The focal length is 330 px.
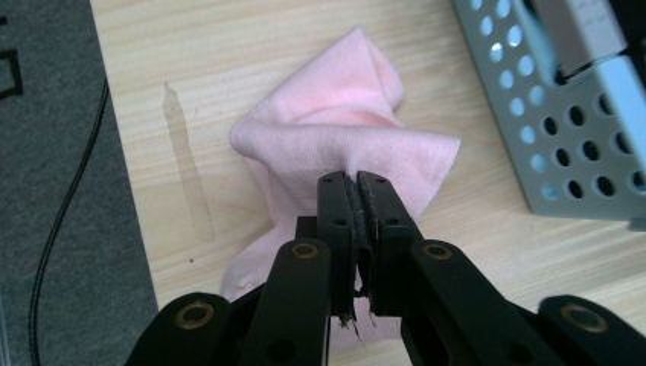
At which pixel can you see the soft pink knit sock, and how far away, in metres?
(343, 144), 0.139 metres

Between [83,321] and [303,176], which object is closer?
[303,176]

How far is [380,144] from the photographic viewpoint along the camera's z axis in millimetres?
137

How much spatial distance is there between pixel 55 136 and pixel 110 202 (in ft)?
0.727

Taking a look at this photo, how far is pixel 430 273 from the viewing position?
0.217 ft

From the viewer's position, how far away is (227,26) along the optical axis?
0.618ft

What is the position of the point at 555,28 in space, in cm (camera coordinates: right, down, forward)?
(8.2, -5.5, 11.6)

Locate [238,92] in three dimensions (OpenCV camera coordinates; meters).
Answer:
(-0.047, -0.051, 0.185)

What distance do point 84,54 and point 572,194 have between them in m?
1.066

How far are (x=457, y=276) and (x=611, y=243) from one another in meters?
0.183

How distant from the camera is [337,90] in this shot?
0.173 meters

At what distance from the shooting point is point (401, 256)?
0.265 ft

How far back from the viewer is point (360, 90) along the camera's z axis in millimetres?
174

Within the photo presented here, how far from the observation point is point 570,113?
0.138 metres

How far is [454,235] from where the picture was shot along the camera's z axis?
7.15 inches

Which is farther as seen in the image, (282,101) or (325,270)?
(282,101)

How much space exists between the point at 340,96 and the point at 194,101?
0.081 meters

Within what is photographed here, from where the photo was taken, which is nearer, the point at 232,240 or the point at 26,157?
the point at 232,240
